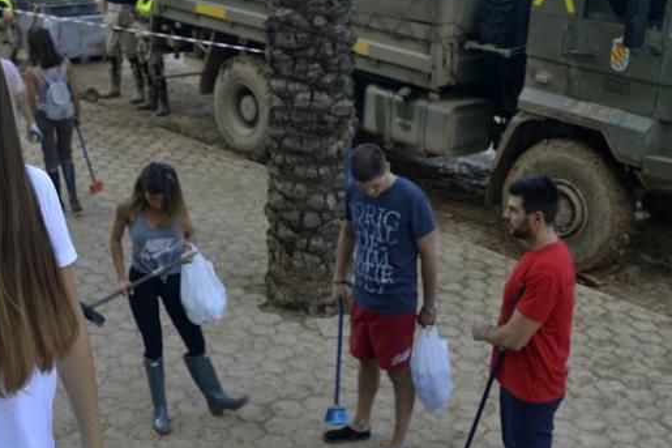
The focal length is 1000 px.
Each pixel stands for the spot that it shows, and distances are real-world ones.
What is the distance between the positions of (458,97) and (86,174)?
3.91 metres

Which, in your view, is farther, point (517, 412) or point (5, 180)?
point (517, 412)

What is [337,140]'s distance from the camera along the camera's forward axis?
23.4ft

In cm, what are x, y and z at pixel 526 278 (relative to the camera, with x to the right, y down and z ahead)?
(80, 23, 418)

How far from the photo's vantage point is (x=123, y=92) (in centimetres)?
1451

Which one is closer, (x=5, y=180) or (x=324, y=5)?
(x=5, y=180)

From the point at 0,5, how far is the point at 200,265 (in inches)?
391

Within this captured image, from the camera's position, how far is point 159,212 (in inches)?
209

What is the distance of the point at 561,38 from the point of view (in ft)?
28.0

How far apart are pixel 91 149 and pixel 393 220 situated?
6.99 m

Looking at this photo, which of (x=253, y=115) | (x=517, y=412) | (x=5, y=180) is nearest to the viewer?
(x=5, y=180)

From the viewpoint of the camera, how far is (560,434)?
584 cm

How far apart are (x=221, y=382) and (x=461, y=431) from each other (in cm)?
153

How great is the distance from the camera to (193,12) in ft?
40.1

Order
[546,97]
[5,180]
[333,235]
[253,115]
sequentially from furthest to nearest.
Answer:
1. [253,115]
2. [546,97]
3. [333,235]
4. [5,180]

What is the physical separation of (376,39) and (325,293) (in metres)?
3.63

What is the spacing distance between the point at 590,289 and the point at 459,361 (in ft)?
6.34

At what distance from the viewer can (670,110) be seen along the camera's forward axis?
7.90 m

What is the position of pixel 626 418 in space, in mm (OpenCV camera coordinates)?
(1776, 1188, 6067)

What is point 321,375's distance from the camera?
6.36m

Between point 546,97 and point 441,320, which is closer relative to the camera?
point 441,320

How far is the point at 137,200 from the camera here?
17.4 ft

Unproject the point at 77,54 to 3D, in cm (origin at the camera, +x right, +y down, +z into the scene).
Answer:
(-393, -257, 1524)
